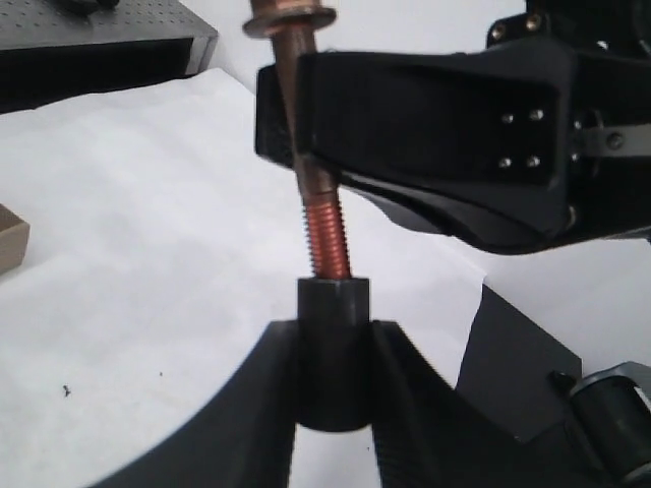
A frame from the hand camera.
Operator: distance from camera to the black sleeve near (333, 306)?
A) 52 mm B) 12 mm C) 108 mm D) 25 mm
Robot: C)
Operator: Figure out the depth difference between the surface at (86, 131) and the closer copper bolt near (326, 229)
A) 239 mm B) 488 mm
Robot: B)
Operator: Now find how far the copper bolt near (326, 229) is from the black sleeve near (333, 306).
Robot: 18 mm
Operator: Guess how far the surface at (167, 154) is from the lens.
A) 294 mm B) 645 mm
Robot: B)
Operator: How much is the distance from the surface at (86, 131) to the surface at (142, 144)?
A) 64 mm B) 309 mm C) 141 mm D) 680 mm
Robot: A)
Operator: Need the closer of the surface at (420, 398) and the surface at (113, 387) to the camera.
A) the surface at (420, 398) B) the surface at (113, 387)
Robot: A)
